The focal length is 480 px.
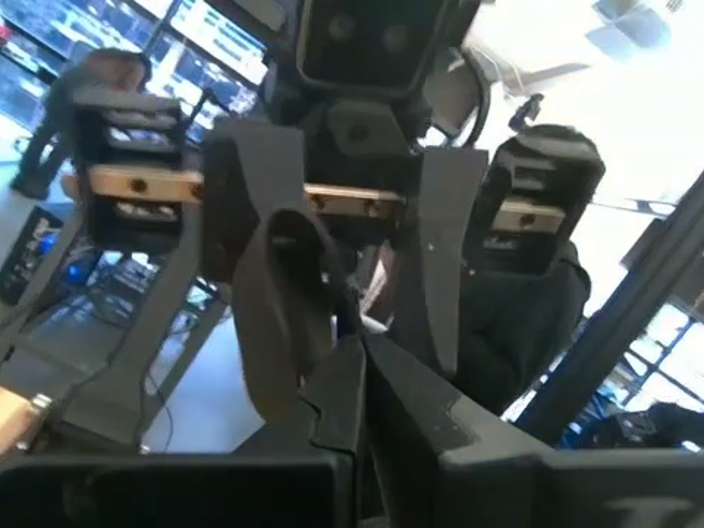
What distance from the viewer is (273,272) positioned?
0.398 ft

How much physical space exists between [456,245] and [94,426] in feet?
1.281

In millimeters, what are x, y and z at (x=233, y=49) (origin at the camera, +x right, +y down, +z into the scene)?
(-1045, -1893, 4126)

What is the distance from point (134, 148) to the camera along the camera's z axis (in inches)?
6.12

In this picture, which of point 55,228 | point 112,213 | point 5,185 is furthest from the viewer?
point 5,185

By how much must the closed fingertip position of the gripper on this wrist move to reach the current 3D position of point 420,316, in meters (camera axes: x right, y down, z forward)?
(0.014, -0.006, 0.016)

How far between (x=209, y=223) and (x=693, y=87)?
3174 millimetres

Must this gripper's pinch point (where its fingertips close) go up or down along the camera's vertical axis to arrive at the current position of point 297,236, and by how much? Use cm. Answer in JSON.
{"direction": "up", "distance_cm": 2.7}

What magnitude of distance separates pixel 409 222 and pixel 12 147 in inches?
188.16

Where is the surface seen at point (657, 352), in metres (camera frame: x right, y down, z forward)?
(2.775, 0.809, 4.460)

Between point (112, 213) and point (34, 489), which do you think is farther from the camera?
point (112, 213)

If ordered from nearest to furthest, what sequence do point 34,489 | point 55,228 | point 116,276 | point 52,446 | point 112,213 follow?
point 34,489 < point 112,213 < point 52,446 < point 55,228 < point 116,276

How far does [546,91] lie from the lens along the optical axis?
405.0cm

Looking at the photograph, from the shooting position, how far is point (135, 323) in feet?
1.500

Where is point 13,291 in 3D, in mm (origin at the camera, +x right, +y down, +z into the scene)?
(-1595, 127, 2126)

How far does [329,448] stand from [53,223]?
2478 millimetres

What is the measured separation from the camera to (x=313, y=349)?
117 mm

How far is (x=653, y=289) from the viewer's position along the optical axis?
0.436 m

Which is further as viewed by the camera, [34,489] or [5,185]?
[5,185]

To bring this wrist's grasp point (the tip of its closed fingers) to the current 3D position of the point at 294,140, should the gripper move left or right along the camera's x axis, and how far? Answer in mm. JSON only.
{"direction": "left", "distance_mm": 21}

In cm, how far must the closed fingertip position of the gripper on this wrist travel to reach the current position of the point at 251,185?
5.9

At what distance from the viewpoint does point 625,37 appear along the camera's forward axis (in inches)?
96.26

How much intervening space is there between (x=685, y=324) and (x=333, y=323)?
529.2 cm

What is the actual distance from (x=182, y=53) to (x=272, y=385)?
4.607 metres

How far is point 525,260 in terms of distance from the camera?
200 mm

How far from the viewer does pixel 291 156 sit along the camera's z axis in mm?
142

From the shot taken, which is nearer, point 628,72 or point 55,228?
point 55,228
